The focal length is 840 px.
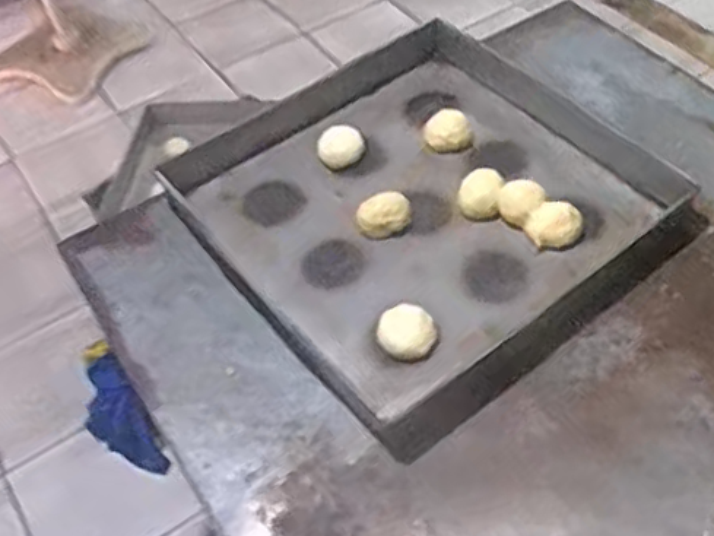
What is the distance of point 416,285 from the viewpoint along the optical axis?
929 millimetres

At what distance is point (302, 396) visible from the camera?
856 millimetres

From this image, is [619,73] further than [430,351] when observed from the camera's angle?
Yes

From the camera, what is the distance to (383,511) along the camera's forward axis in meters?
0.784

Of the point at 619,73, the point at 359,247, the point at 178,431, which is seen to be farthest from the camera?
the point at 619,73

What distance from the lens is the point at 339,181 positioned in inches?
40.60

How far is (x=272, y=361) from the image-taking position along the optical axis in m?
0.886

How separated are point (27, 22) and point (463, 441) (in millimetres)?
2124

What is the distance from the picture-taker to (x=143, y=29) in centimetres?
266.9

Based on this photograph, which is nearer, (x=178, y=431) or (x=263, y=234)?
(x=178, y=431)

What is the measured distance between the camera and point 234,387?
0.876 meters

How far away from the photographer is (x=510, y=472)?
79.0 cm

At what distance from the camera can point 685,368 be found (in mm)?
831

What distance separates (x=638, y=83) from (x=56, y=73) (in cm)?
200.7

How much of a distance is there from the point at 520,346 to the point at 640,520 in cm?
19.0

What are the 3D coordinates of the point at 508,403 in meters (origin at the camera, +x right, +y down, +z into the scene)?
(0.152, 0.135, 0.837)

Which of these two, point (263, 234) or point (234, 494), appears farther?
point (263, 234)

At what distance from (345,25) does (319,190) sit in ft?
6.149

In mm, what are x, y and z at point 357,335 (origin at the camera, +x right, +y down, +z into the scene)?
(2, 71, 904)

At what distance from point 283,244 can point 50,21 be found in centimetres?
181.6

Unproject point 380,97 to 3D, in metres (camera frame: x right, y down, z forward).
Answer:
(0.033, -0.229, 1.119)

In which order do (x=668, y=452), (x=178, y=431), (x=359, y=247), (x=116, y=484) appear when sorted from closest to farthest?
1. (x=668, y=452)
2. (x=178, y=431)
3. (x=359, y=247)
4. (x=116, y=484)

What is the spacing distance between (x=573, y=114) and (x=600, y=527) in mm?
526
